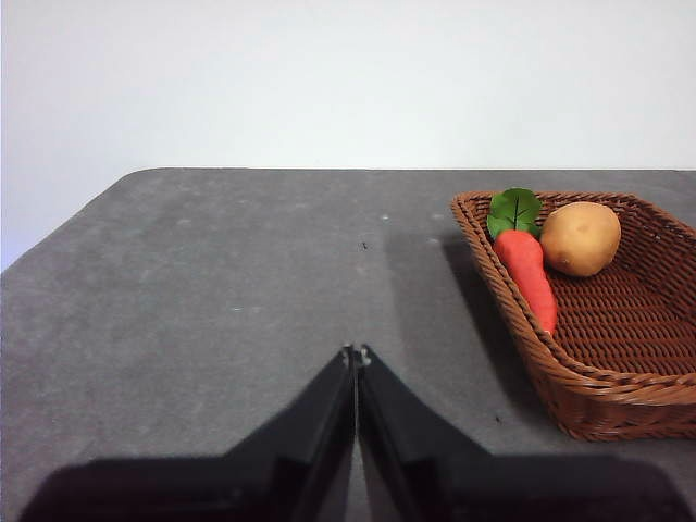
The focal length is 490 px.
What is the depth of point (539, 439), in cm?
29.0
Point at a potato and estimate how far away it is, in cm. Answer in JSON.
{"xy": [579, 238], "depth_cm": 41.2}
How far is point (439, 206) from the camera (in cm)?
62.9
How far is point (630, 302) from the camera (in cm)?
40.6
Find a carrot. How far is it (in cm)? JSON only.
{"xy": [525, 274], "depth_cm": 38.6}
